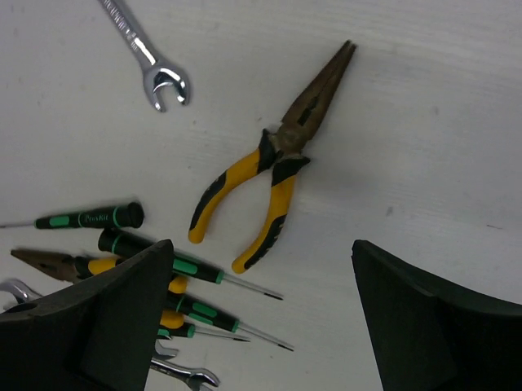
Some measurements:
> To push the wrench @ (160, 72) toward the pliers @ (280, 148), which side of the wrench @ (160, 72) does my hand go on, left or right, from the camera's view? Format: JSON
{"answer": "left"}
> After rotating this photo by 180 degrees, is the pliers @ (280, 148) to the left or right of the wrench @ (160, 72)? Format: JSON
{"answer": "left"}
